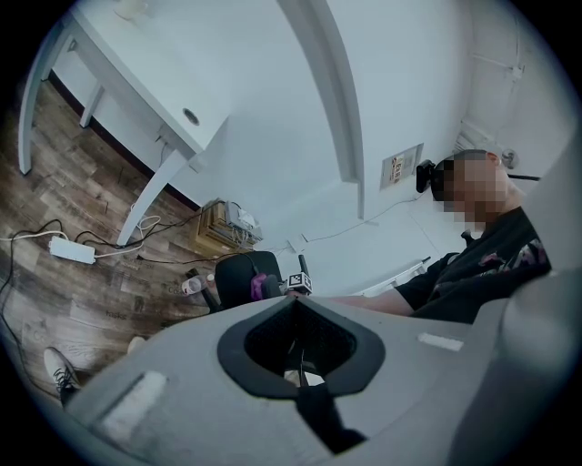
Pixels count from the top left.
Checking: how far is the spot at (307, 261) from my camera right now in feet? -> 5.6 feet
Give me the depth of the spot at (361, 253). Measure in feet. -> 5.0 feet
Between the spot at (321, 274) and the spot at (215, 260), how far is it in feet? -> 3.8 feet
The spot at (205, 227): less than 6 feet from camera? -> yes
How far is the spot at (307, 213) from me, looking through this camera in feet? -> 4.7 feet
